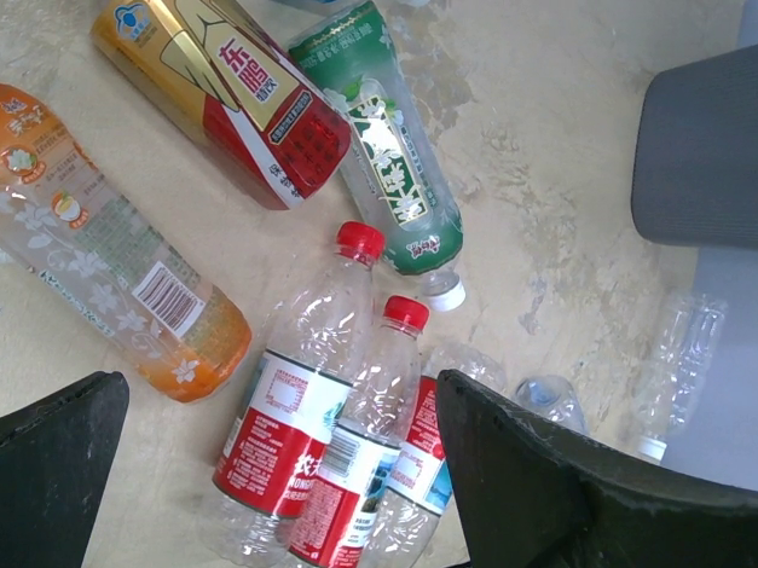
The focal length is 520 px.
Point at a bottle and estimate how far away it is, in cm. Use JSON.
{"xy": [4, 166], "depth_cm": 21.8}
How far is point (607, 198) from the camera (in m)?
0.570
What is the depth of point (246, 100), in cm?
26.6
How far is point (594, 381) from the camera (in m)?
0.602
